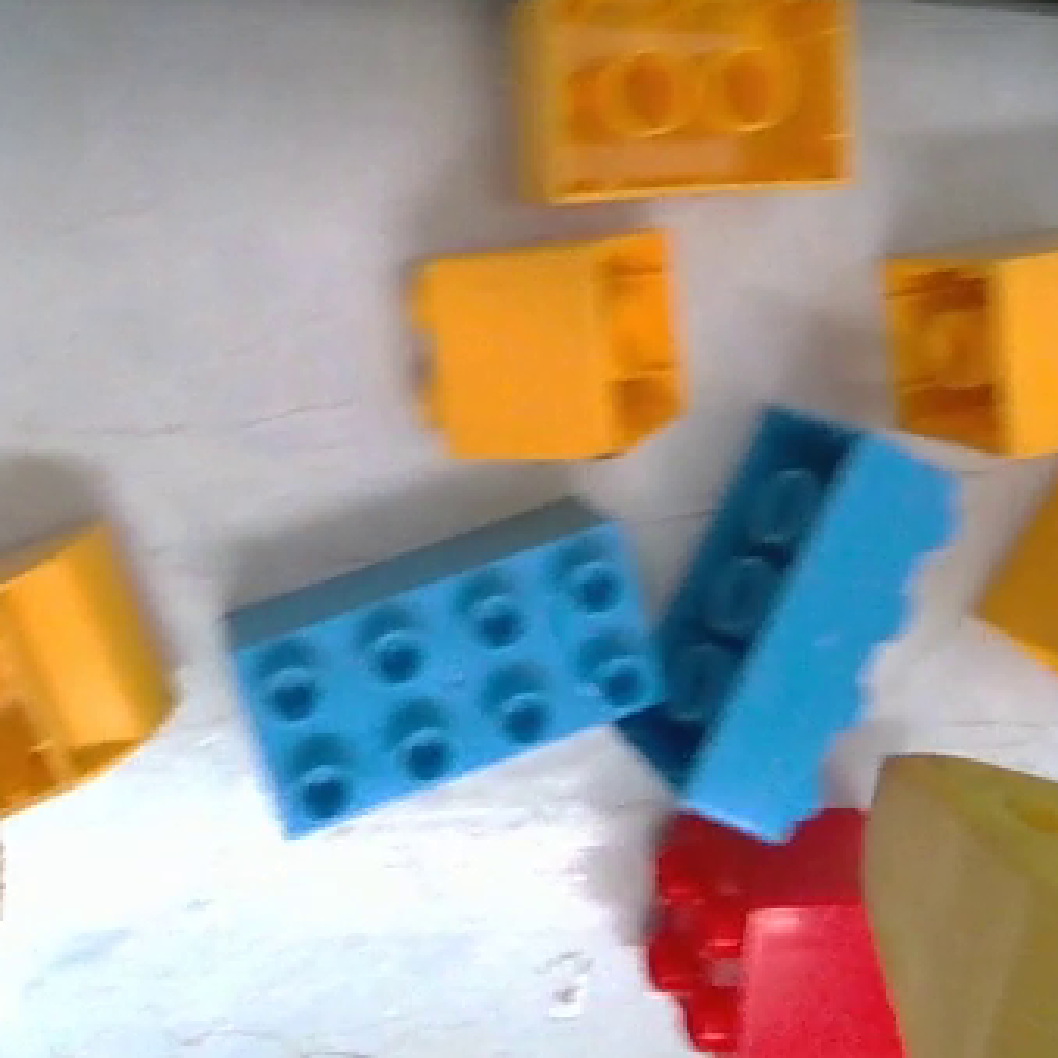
Q: Which way in the image, up or down, should the robot move the yellow brick at (1037, 344) to put it at the yellow lego at (17, 669)?
A: down
Q: left or right: which way does the yellow lego at (17, 669) go to reach the red lego at (759, 944)?
A: right
Q: Does the yellow brick at (1037, 344) need moving right or left to be centred horizontally in the frame?
A: left
Q: If the red lego at (759, 944) stays put, which way does the blue brick at (391, 678) go to reach it, right or left?
A: right
